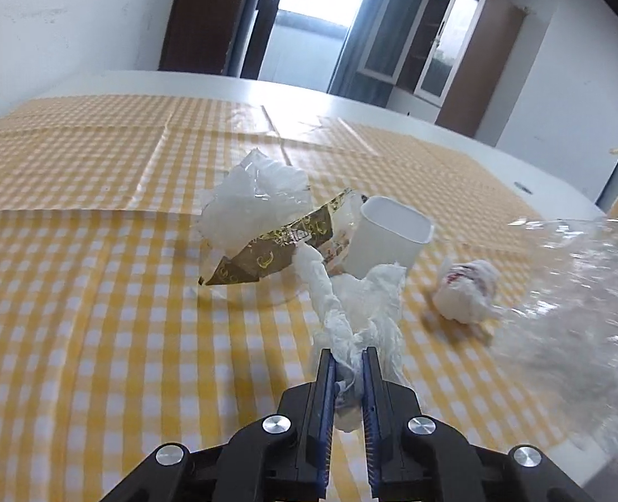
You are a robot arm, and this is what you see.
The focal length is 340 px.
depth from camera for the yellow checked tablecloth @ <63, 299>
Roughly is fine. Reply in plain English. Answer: The depth is 19 centimetres.
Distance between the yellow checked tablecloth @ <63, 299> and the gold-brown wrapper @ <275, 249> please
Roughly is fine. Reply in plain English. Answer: That's roughly 16 centimetres.
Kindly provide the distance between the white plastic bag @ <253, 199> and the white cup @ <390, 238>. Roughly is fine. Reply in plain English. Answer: Roughly 11 centimetres.
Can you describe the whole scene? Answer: A black gripper reaches over a table covered with a yellow and white checked cloth. Crumpled tissues, clear plastic, a brown and gold wrapper and a white cup are scattered on it. Behind the table are pale walls, a doorway and a cabinet with glass in its doors.
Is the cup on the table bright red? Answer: No, the cup on the table is white.
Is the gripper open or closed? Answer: The gripper is nearly closed, with its jaws pinching a crumpled white tissue.
